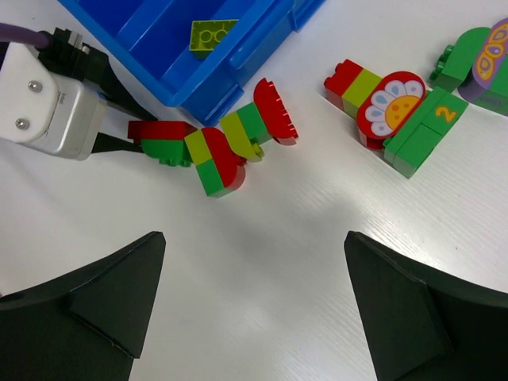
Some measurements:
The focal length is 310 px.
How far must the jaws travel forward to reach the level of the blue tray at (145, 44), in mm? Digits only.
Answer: 223
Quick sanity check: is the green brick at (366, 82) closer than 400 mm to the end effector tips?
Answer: yes
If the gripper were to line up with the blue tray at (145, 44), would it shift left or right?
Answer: left
